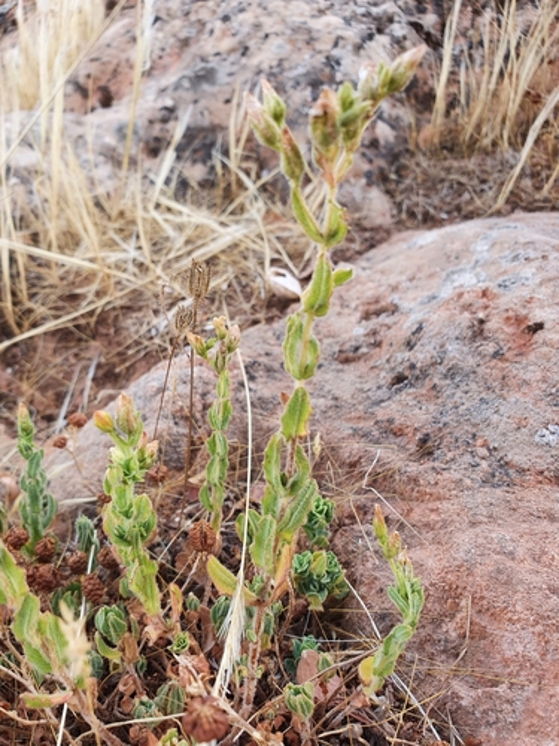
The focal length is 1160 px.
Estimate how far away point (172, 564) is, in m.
0.531
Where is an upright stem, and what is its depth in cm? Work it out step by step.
Location: (252, 663)
Endpoints: (245, 716), (263, 605)
Apparent span = √((263 - 245)² + (716 - 605)²) = 112 px
Actual span ≈ 4.2 cm
Distance from the camera = focal length · actual span / apparent span = 1160 · 4.2 / 112 = 43.5 cm
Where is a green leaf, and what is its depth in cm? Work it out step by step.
Location: (300, 349)
Endpoints: (294, 314), (304, 379)
Apparent span = √((304 - 294)² + (379 - 314)²) = 66 px
Actual span ≈ 2.2 cm
Distance from the camera = focal length · actual span / apparent span = 1160 · 2.2 / 66 = 38.7 cm
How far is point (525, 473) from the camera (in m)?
0.501
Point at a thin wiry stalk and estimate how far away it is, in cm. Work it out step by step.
Location: (236, 600)
Endpoints: (221, 696), (242, 355)
Apparent span = √((242 - 221)² + (696 - 355)²) = 342 px
Actual span ≈ 12.3 cm
Distance from the camera = focal length · actual span / apparent span = 1160 · 12.3 / 342 = 41.7 cm
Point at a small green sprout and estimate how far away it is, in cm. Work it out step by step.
Location: (128, 505)
Endpoints: (119, 396), (149, 613)
Apparent span = √((149 - 119)² + (613 - 396)²) = 219 px
Actual span ≈ 8.0 cm
Distance from the camera = focal length · actual span / apparent span = 1160 · 8.0 / 219 = 42.4 cm
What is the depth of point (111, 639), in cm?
45.1
